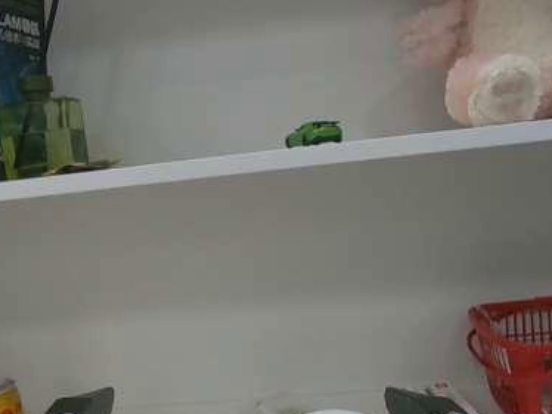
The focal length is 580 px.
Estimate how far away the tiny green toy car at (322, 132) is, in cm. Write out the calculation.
Real size ≈ 5.5 cm
Edges: (290, 135), (342, 131)
Apparent size = sqrt((342 - 290)^2 + (135 - 131)^2) = 52 px
Distance from the camera = focal length * real size / apparent size = 580 * 5.5 / 52 = 61.3 cm
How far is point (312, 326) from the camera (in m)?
0.814
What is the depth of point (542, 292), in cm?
77.5
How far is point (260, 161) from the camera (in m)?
0.542
